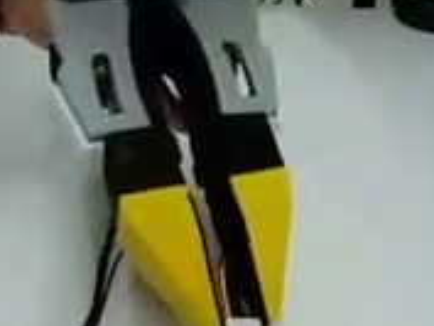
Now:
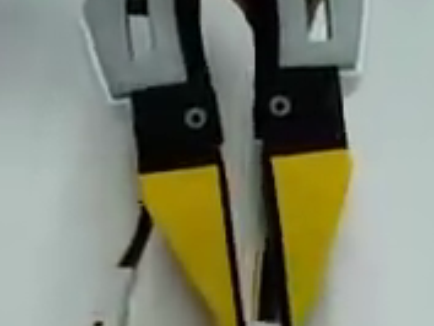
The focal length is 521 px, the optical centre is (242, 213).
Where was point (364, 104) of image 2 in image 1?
hidden
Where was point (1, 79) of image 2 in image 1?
out of view
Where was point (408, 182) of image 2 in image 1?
[327, 245]
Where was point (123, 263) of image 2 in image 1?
out of view
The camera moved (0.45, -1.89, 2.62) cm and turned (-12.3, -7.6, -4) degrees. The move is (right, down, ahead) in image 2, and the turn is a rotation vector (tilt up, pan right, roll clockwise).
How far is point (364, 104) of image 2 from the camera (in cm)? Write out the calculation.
Same point in image 1: hidden, so can't triangulate
Depth by eye ≈ 23.2 cm
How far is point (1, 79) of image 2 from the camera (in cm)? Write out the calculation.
Same point in image 1: out of view, so can't triangulate
Depth by eye ≈ 25.1 cm
